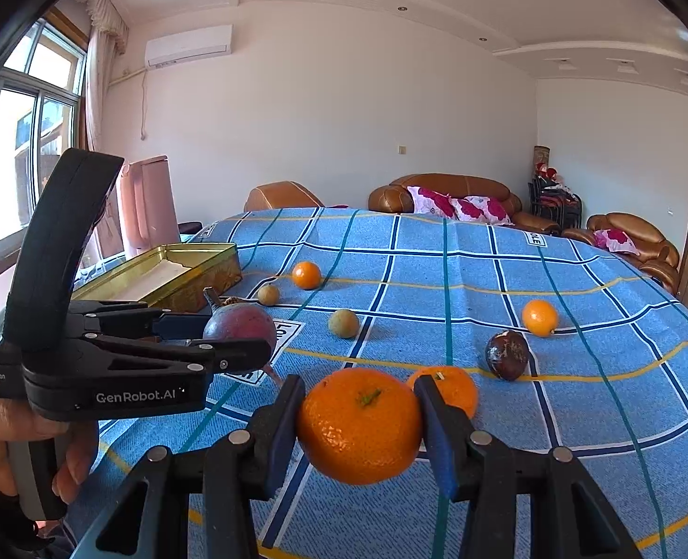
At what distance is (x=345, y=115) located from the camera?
246.7 centimetres

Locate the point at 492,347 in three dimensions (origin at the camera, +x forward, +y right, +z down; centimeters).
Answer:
(19.2, 11.2, 4.9)

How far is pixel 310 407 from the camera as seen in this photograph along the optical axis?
0.090 metres

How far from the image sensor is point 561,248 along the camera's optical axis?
0.364 meters

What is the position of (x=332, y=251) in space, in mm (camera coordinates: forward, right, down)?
(442, -17, -44)

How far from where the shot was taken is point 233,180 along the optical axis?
2.334m

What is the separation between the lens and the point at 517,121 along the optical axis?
122.42 inches

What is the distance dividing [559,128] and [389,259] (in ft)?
14.807

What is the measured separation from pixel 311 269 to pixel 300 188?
1.311 metres

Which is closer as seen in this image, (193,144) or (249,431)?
(249,431)

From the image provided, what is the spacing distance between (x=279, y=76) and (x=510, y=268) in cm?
269.1

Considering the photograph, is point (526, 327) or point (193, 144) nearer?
point (526, 327)

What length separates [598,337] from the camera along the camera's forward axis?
208mm

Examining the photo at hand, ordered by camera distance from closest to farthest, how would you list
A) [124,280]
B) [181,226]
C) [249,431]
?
[249,431] < [124,280] < [181,226]

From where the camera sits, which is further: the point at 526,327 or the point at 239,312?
the point at 526,327

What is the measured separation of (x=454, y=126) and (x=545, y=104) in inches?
77.00

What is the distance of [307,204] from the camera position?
1433mm

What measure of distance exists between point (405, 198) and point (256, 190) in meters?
1.437

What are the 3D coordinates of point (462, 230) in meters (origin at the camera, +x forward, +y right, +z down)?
(0.421, 0.184, -0.080)

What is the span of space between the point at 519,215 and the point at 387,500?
142.74 inches

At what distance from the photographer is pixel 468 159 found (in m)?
3.055

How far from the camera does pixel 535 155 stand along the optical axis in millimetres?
3412

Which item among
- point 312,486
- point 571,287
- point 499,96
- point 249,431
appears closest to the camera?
point 249,431
